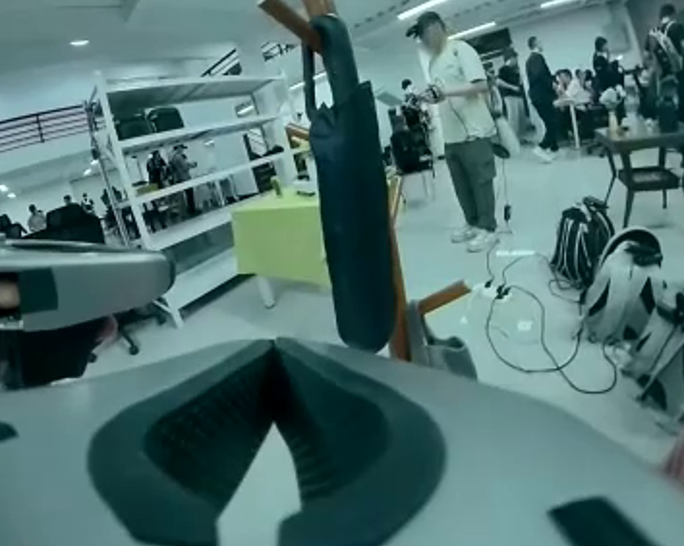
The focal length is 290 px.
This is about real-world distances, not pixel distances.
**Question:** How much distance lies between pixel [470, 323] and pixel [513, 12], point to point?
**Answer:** approximately 5.50 m

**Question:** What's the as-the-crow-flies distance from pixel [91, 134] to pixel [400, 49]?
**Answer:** approximately 4.80 m

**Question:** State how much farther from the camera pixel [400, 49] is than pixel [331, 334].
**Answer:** approximately 2.41 m

